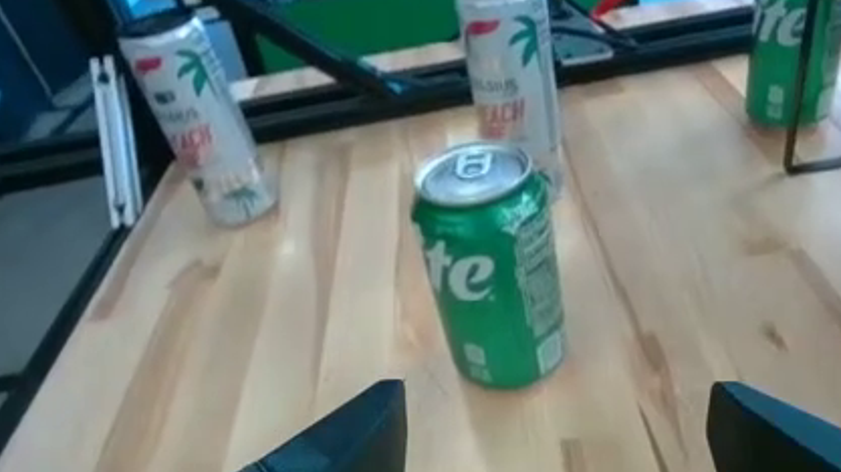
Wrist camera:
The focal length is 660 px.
Input: How far are the tips of the gripper jaws from the green can seen at (499, 267)?
Output: 189 mm.
